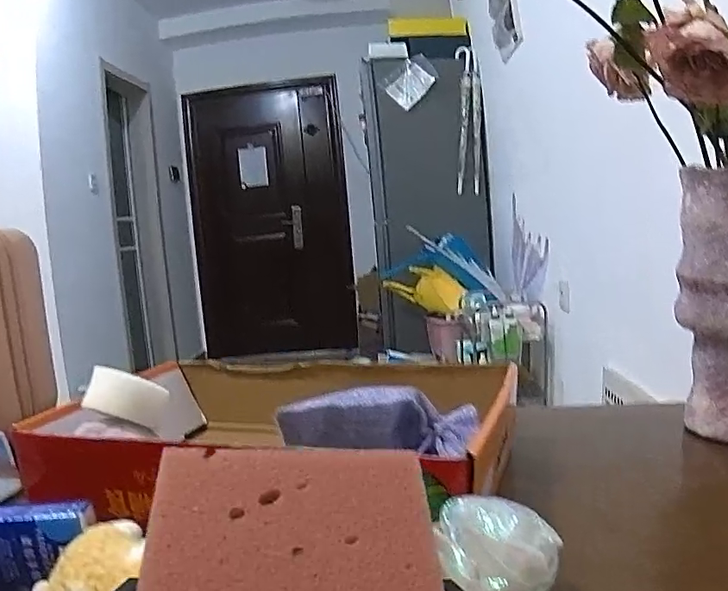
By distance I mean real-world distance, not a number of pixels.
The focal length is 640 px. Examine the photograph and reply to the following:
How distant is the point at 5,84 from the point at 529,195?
2311mm

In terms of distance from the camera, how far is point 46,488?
1.310 ft

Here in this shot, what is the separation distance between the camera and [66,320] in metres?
2.78

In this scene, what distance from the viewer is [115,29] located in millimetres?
3569

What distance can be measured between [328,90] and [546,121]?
3101mm

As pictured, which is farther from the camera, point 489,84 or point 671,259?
point 489,84

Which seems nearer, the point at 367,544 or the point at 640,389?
the point at 367,544

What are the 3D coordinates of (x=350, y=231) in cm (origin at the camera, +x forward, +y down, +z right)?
(485.5, -48.8, -9.5)

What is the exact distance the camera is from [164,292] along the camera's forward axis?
13.282ft

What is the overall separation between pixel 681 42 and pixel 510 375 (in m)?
0.28

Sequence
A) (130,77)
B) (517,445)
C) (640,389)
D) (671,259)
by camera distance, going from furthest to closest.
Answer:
(130,77) → (640,389) → (671,259) → (517,445)

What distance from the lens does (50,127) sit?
8.856ft

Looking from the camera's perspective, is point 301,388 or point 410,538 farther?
point 301,388

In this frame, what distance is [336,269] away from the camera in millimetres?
4882

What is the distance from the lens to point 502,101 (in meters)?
2.52

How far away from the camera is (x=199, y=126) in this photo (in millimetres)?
4777

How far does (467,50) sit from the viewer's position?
3002 mm

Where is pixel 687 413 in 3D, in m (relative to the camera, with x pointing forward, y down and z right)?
(0.543, 0.094, 0.305)

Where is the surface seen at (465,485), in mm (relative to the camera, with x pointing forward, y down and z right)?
(306, 92, 51)

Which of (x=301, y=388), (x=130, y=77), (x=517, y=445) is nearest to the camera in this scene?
(x=517, y=445)

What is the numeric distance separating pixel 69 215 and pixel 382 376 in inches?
109.41

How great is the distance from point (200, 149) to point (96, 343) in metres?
2.21

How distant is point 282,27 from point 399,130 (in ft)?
6.91
